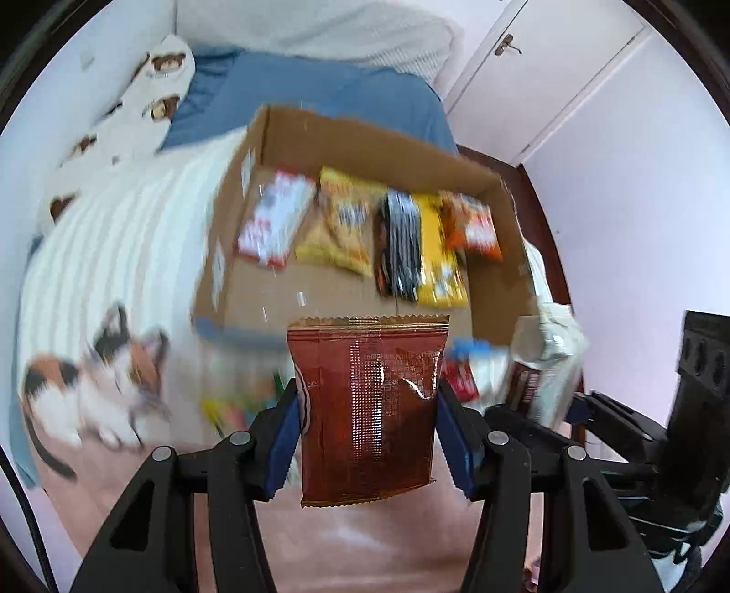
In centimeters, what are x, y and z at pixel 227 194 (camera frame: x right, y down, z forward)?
(-13.1, -10.9, 22.8)

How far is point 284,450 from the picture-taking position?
0.274 feet

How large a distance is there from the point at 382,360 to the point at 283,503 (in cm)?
27.7

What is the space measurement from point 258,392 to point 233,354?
0.155 feet

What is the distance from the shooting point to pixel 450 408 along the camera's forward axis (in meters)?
0.097

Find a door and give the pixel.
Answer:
[547, 59]

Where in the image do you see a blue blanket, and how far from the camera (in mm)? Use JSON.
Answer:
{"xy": [319, 86], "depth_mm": 901}

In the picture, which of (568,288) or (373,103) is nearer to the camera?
(373,103)

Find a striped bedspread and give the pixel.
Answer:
(114,237)

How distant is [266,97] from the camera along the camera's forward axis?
2.671 feet

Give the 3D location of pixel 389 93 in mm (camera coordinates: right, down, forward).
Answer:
(109, -975, 993)

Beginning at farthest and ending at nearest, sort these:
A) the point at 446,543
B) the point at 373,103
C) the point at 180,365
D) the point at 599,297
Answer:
1. the point at 599,297
2. the point at 373,103
3. the point at 446,543
4. the point at 180,365

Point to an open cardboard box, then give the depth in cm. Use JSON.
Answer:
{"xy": [365, 146], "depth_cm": 29.3}

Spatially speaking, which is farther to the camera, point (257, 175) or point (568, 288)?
point (568, 288)

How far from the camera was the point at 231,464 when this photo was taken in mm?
64

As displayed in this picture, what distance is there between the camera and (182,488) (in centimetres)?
5.7

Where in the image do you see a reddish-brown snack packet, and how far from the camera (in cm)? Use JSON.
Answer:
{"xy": [367, 410], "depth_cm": 10.8}

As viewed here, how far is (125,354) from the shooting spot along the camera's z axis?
218 mm

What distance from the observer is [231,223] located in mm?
255

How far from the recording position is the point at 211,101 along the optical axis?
2.442 feet

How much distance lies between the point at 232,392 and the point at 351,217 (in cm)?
23.2

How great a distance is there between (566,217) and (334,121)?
6.536 feet
